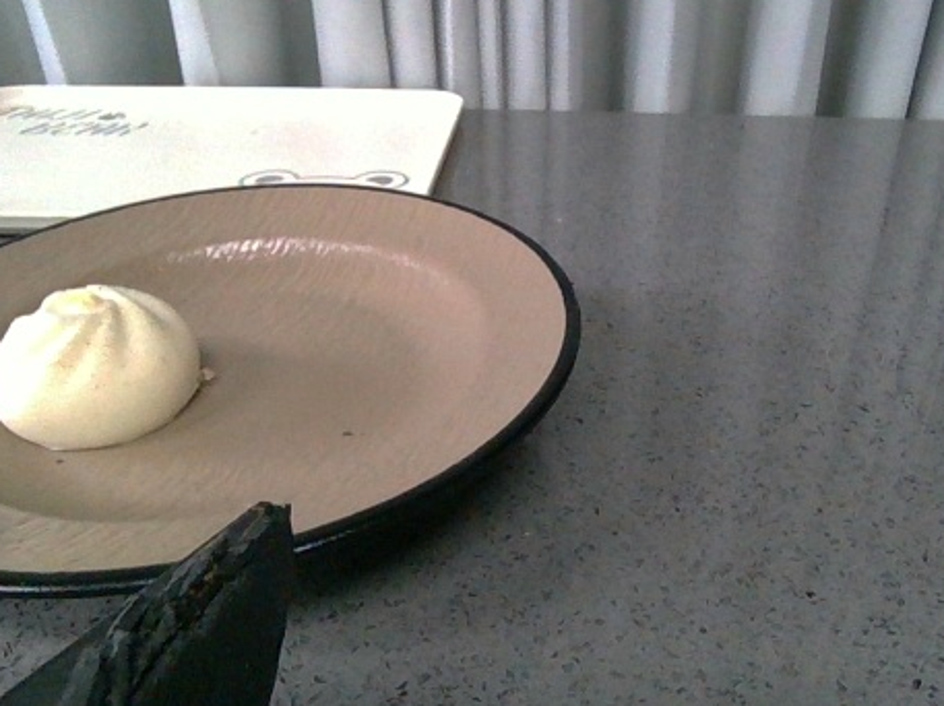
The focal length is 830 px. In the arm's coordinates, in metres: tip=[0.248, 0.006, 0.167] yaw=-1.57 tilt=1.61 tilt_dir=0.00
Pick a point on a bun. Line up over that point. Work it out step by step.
Bun: pixel (93, 368)
Spot straight below the gripper: below the image
Offset right in the image ≈ -0.139 m
Offset up in the image ≈ 0.128 m
Image right, in the arm's axes = (cos(yaw), sin(yaw)) = (cos(-1.57), sin(-1.57)) = (0.001, -1.000)
Image up, in the arm's axes = (-sin(yaw), cos(yaw)) = (1.000, 0.001)
Move = offset right × image right + offset up × image up = -0.139 × (0.001, -1.000) + 0.128 × (1.000, 0.001) = (0.128, 0.139) m
Target = tip + move = (0.248, 0.006) + (0.128, 0.139) = (0.376, 0.145) m
Distance to move = √(0.128² + 0.139²) = 0.189 m
Lined up before moving (within 0.02 m)? 0.189 ≥ 0.02, so no
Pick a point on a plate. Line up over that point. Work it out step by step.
Plate: pixel (397, 312)
Spot straight below the gripper: below the image
Offset right in the image ≈ -0.065 m
Offset up in the image ≈ 0.203 m
Image right, in the arm's axes = (cos(yaw), sin(yaw)) = (cos(-1.57), sin(-1.57)) = (0.001, -1.000)
Image up, in the arm's axes = (-sin(yaw), cos(yaw)) = (1.000, 0.001)
Move = offset right × image right + offset up × image up = -0.065 × (0.001, -1.000) + 0.203 × (1.000, 0.001) = (0.203, 0.065) m
Target = tip + move = (0.248, 0.006) + (0.203, 0.065) = (0.451, 0.071) m
Distance to move = √(0.203² + 0.065²) = 0.213 m
Lined up before moving (within 0.02 m)? 0.213 ≥ 0.02, so no
